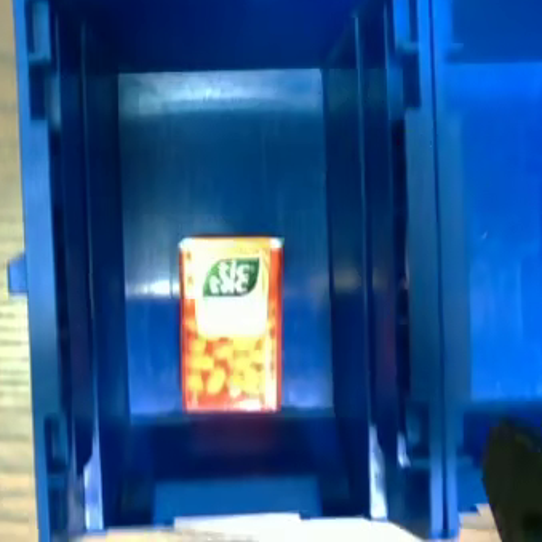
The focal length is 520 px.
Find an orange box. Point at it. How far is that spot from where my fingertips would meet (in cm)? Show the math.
Where the fingertips would meet: at (223, 447), depth ~ 9.6 cm
Orange box: at (231, 267), depth ~ 16.8 cm
Forward = object depth - fingertip depth = 16.8 - 9.6 = 7.2 cm
Right of the fingertips ~ 0.3 cm
Down from the fingertips ~ -3.2 cm
Distance = sqrt(forward**2 + right**2 + down**2) = sqrt(7.2**2 + 0.3**2 + (-3.2)**2) = 7.9 cm
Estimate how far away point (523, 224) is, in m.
0.203
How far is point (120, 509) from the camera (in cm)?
16.9
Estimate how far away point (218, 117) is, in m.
0.202
